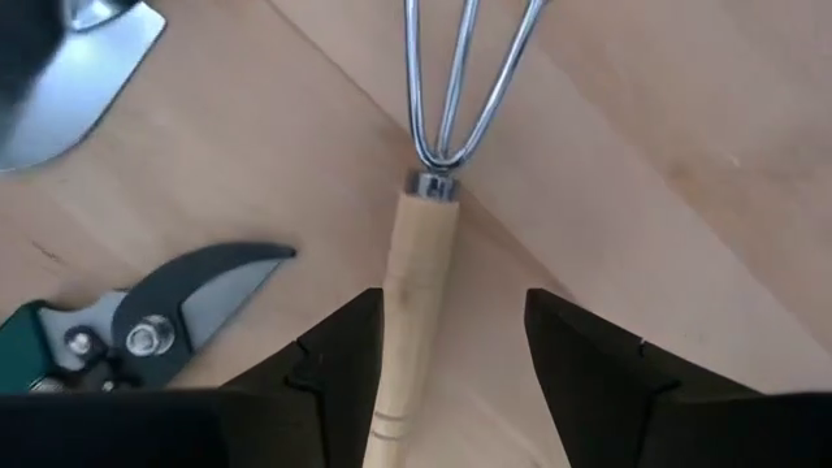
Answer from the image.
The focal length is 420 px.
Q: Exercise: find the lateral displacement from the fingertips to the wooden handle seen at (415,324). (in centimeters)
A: Left by 1.1 cm.
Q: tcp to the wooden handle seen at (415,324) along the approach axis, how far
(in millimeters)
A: 7 mm.
